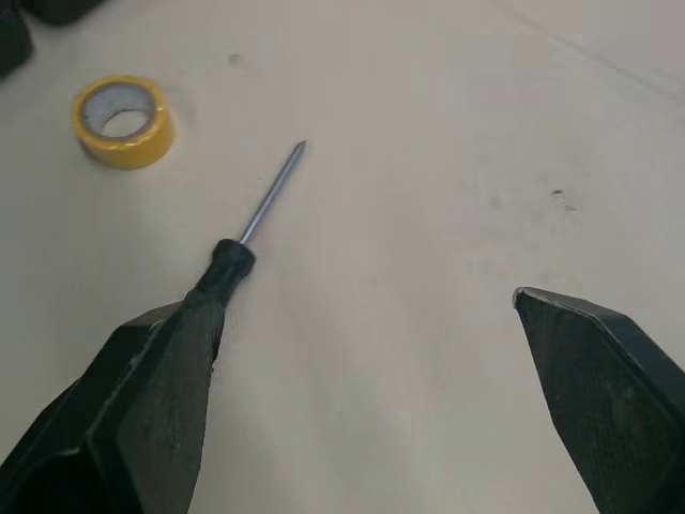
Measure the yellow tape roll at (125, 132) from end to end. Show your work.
Physical span ~ 5.0 cm
Opposite edges: (107, 77), (137, 169)
Span in the image = sqrt((137 - 107)**2 + (169 - 77)**2) = 97 px
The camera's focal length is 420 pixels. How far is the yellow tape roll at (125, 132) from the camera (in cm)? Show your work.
Distance = focal length * physical span / span in the image = 420 * 5.0 / 97 = 21.6 cm
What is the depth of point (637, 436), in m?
0.061
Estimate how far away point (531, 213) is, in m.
0.230
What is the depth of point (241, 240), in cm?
20.6
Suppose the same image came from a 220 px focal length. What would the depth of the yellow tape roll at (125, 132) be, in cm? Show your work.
Distance = focal length * physical span / span in the image = 220 * 5.0 / 97 = 11.3 cm
